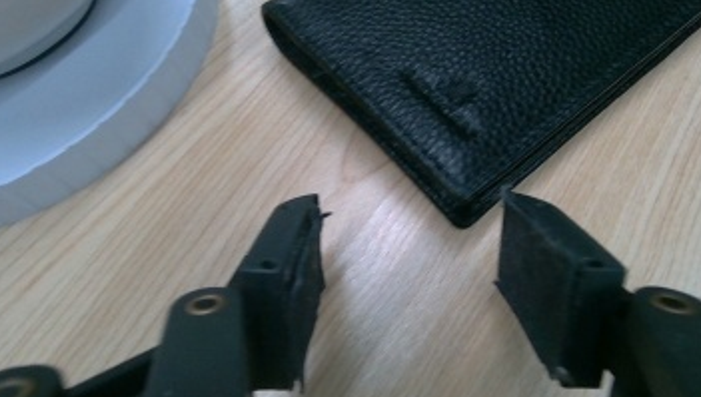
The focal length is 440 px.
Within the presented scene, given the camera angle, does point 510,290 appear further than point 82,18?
No

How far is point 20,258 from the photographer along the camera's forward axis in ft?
0.41

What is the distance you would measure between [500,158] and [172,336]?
8.7cm

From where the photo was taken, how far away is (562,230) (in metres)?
0.08

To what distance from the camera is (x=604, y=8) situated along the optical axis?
0.13 metres

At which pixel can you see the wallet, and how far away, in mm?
(504,74), 123 mm

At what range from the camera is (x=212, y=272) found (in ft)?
0.39

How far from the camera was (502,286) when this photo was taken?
0.11m

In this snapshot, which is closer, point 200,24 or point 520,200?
point 520,200

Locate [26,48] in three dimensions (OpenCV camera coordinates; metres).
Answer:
(-0.090, -0.041, 0.123)

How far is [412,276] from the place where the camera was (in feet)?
0.38

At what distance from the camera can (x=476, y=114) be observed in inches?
4.63

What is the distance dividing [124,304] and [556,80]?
0.13 metres

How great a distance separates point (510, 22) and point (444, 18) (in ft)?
0.07

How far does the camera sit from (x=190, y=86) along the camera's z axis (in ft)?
0.48

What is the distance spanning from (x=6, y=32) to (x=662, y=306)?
150mm

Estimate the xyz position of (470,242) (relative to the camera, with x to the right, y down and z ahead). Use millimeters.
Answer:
(33, 12, 117)

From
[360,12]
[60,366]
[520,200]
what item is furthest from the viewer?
[360,12]
